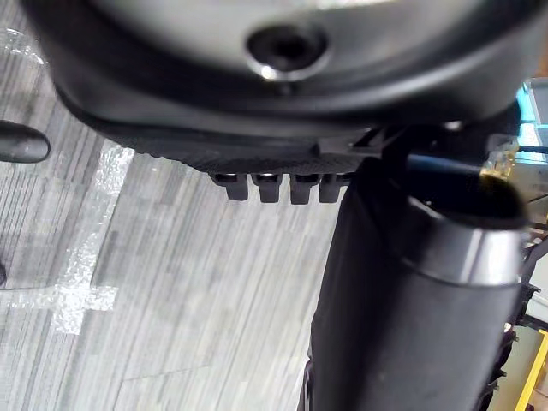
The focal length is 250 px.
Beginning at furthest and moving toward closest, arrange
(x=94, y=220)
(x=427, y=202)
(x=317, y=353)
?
(x=94, y=220) > (x=317, y=353) > (x=427, y=202)

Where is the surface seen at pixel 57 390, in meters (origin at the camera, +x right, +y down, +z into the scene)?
(-0.583, 0.440, 0.636)

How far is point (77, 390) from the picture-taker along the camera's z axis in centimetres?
66.5

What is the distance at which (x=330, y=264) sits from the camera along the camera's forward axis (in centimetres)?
7.1

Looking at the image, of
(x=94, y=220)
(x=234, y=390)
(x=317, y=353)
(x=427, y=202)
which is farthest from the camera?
(x=234, y=390)

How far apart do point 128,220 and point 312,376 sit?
2.188ft

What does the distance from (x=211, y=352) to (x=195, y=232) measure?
46.7cm

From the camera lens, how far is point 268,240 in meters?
0.898

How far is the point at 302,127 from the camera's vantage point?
4.9 centimetres

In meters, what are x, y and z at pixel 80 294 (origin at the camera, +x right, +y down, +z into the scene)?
(-0.489, 0.179, 0.606)

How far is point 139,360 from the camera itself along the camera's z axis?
0.742 meters

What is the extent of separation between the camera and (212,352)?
90.2 cm

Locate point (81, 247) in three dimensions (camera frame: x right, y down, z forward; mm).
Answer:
(-465, 66, 580)

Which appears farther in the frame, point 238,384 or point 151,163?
point 238,384

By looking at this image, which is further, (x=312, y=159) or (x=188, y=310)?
(x=188, y=310)

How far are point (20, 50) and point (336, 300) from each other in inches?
27.72

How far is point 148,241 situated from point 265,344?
0.682 metres

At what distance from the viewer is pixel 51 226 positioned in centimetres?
53.8

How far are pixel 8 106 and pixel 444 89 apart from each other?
705mm

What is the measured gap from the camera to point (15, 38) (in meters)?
0.434

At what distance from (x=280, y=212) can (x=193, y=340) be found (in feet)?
1.665

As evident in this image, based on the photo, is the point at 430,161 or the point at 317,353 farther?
the point at 317,353

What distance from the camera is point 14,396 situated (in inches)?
22.91
